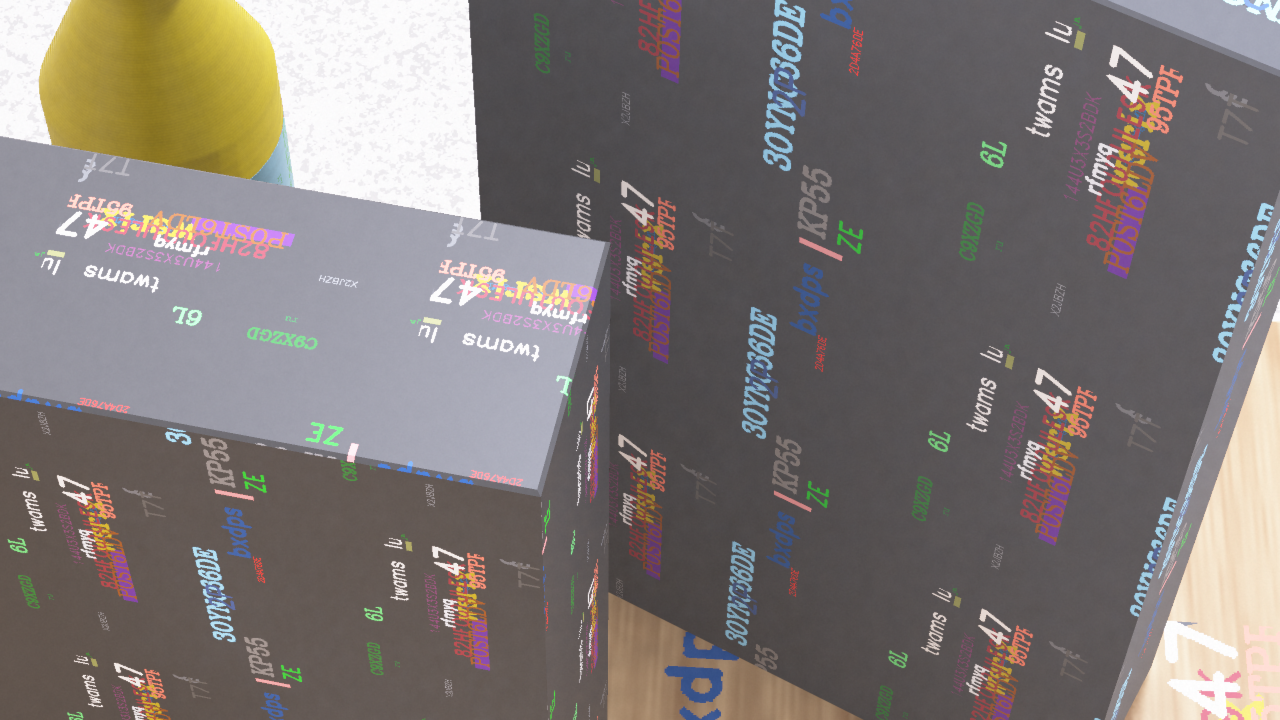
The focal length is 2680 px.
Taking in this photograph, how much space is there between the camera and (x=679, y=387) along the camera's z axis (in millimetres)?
666

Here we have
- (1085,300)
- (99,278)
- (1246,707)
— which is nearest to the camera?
(99,278)

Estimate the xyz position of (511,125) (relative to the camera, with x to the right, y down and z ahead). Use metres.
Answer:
(-0.030, -0.054, 0.619)

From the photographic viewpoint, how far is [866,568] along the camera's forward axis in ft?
2.243

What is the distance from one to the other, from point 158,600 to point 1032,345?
19.8 cm

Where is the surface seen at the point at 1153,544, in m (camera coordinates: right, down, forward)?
(0.117, 0.042, 0.611)

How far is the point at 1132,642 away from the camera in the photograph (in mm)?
653

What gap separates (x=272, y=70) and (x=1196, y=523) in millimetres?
265

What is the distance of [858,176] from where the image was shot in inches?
22.31

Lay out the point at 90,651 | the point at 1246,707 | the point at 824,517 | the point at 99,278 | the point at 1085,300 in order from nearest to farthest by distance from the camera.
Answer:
the point at 99,278 < the point at 90,651 < the point at 1085,300 < the point at 824,517 < the point at 1246,707

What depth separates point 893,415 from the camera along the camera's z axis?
626 millimetres

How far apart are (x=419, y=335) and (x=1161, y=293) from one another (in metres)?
0.168

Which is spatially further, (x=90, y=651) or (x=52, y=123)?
(x=52, y=123)

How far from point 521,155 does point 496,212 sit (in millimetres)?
27

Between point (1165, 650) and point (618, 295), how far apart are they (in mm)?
213

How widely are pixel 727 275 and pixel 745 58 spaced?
0.247 ft

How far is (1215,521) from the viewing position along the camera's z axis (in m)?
0.785

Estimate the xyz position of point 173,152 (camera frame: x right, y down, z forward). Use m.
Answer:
(-0.119, -0.053, 0.685)

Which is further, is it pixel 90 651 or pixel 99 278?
pixel 90 651

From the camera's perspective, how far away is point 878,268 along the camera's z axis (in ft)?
1.926

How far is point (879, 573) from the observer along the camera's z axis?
68.2cm

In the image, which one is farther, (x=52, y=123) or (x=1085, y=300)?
(x=52, y=123)

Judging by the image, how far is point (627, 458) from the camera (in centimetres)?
70.5
